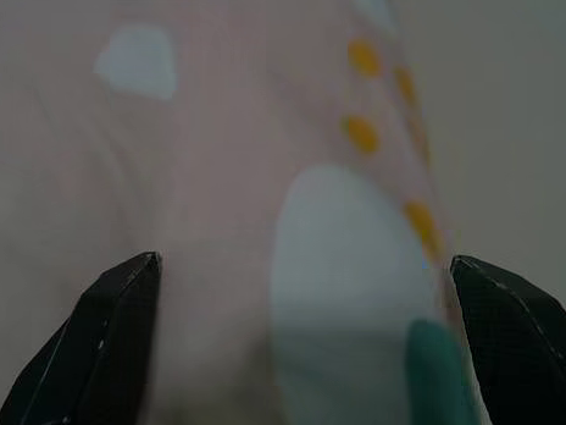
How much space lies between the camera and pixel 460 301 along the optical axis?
4.12 inches

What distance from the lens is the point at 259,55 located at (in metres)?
0.13

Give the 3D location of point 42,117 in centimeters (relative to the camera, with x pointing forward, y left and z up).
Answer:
(11.4, 5.7, 2.2)

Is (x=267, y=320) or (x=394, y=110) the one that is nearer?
(x=267, y=320)

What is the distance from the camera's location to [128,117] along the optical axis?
117 mm

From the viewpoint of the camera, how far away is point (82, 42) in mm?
123

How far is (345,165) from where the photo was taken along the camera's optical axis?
12.2cm

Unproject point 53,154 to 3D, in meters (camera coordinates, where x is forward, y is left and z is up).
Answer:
(0.111, 0.053, 0.013)

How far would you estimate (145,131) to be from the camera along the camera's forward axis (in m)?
0.12

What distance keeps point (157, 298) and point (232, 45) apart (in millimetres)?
68

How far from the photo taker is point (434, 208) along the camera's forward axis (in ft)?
0.45

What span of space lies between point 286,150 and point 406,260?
0.128 ft

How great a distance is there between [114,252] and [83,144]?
0.086 feet

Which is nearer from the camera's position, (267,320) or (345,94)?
(267,320)

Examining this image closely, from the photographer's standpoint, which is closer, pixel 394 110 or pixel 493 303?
pixel 493 303

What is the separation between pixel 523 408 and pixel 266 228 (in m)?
0.06

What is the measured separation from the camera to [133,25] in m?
0.13

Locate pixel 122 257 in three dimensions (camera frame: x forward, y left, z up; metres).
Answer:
(0.112, 0.037, -0.010)

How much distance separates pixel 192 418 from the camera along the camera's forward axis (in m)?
0.10

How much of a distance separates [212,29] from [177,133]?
0.03 meters

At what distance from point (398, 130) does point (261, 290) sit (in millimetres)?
68
